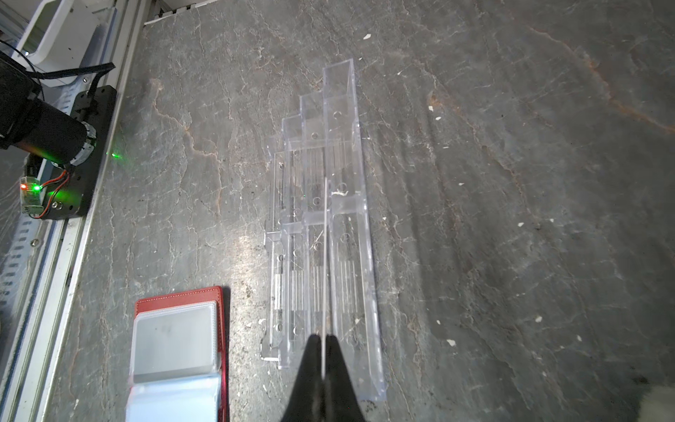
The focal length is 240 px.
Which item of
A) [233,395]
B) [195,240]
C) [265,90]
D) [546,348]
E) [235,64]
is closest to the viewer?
[546,348]

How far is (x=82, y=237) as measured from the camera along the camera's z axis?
0.308 meters

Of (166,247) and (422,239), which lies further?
(166,247)

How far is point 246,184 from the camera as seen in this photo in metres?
0.279

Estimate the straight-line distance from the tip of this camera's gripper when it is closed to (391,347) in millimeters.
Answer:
137

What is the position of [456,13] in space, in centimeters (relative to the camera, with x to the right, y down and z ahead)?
(16.1, -22.3, 28.5)

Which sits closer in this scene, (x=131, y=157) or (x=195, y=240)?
(x=195, y=240)

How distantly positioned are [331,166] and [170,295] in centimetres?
21.4

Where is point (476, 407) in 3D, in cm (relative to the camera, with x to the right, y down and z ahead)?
(11.8, 14.1, 18.1)

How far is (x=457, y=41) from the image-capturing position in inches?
10.78

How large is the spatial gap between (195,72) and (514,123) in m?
0.414

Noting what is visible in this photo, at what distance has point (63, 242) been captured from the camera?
1.021 ft

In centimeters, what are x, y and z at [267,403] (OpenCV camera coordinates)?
(-4.9, 16.1, 21.1)

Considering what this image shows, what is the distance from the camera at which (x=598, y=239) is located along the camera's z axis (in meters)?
0.194

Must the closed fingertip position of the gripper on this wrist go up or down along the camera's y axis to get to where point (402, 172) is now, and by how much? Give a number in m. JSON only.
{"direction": "up", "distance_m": 0.088}

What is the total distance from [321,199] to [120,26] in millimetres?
501

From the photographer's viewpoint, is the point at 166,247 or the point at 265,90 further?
the point at 265,90

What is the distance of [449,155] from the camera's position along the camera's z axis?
0.238 m

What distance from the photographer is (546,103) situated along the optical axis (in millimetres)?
233

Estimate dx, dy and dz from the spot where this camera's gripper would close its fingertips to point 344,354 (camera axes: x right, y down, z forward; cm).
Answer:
(2.0, 6.9, 11.5)

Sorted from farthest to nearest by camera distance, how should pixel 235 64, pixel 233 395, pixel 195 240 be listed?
1. pixel 235 64
2. pixel 195 240
3. pixel 233 395

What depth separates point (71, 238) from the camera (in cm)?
31.2

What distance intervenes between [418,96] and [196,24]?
37.3 cm

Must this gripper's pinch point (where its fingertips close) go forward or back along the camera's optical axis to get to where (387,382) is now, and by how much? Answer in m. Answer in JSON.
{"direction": "forward", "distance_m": 0.102}

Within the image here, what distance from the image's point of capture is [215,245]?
0.869ft

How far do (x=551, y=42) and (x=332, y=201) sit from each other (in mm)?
280

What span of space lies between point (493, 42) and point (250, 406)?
0.430m
